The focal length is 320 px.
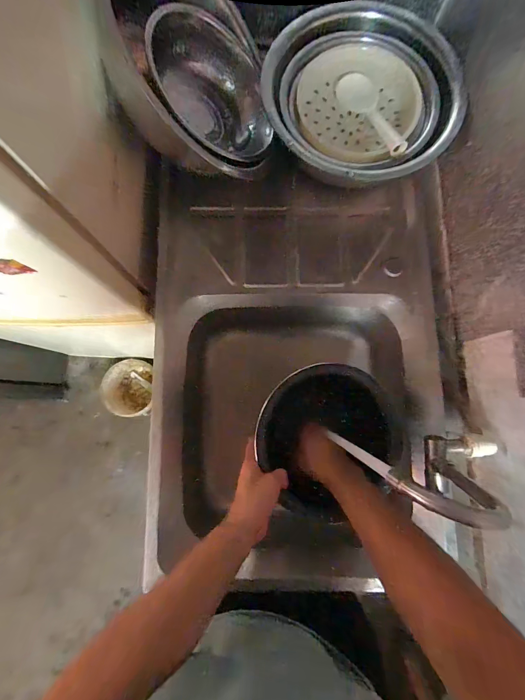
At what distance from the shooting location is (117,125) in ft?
1.557

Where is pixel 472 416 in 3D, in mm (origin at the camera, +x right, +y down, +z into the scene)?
(343, 109, 524)

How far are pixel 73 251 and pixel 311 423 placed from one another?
0.407 m

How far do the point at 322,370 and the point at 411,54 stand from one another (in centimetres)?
57.9

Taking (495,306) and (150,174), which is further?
(150,174)

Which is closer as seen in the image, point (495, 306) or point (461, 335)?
point (495, 306)

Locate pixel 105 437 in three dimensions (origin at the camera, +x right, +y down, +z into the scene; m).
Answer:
(-0.655, 0.365, 1.328)

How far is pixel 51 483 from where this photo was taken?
1.317 metres

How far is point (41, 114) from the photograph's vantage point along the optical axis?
1.279 feet

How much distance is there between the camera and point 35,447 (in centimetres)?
131.8

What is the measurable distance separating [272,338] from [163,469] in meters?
0.327

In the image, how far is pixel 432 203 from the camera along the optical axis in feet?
2.031

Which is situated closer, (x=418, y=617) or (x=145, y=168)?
(x=418, y=617)

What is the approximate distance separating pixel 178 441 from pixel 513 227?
605 millimetres

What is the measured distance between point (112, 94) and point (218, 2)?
26.1cm

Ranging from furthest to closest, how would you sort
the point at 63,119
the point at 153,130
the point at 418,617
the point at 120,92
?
the point at 153,130, the point at 120,92, the point at 63,119, the point at 418,617

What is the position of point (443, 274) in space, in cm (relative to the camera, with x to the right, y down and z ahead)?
(34.6, -14.5, 60.9)

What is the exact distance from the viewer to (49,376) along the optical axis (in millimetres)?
1264

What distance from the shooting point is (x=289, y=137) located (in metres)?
0.513

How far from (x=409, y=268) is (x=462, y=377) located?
0.212 metres

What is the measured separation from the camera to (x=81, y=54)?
406 mm

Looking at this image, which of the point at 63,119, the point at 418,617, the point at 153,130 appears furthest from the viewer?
the point at 153,130

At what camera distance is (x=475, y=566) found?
0.520 metres
